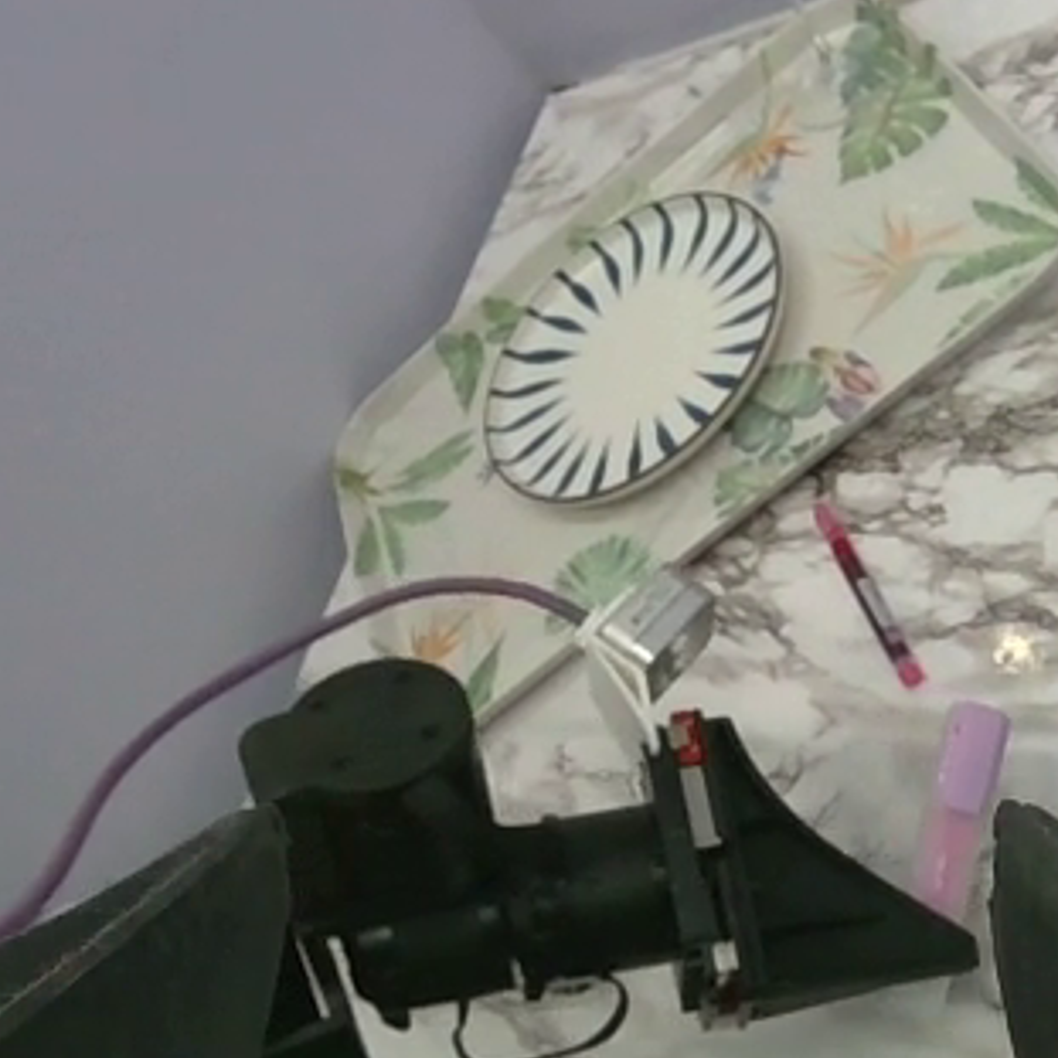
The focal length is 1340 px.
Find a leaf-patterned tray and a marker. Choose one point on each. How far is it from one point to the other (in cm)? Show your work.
Leaf-patterned tray: at (920, 212), depth ≈ 68.0 cm
Marker: at (828, 518), depth ≈ 63.2 cm
Gap across the image ≈ 17.0 cm
Depth gap = 68.0 - 63.2 = 4.8 cm
Distance = √(gap across the image² + depth gap²) = √(17.0² + 4.8²) = 17.7 cm
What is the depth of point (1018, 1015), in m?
0.13
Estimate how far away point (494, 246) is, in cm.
92.7
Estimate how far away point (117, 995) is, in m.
0.10
